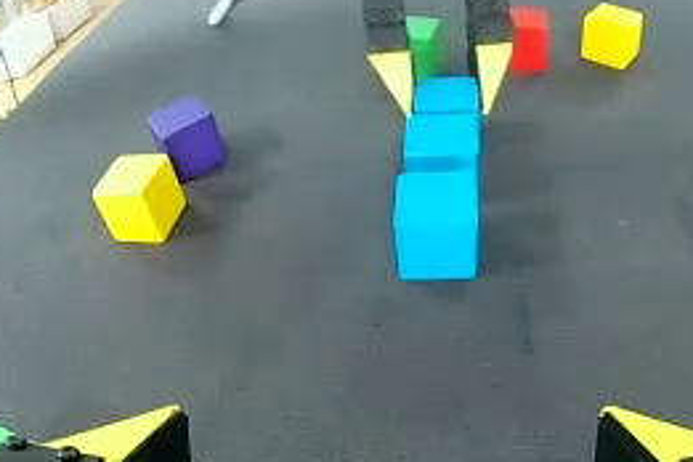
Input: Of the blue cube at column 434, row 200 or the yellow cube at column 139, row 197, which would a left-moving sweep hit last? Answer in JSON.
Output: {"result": "the yellow cube"}
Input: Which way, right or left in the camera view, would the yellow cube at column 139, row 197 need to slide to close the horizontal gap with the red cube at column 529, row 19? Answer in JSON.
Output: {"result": "right"}
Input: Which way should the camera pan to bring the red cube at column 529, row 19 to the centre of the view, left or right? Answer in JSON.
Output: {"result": "right"}
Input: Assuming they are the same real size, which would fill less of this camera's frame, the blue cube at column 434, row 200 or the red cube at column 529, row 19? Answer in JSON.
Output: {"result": "the red cube"}
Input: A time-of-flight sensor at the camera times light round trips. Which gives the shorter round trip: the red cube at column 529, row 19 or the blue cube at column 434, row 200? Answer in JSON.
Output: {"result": "the blue cube"}
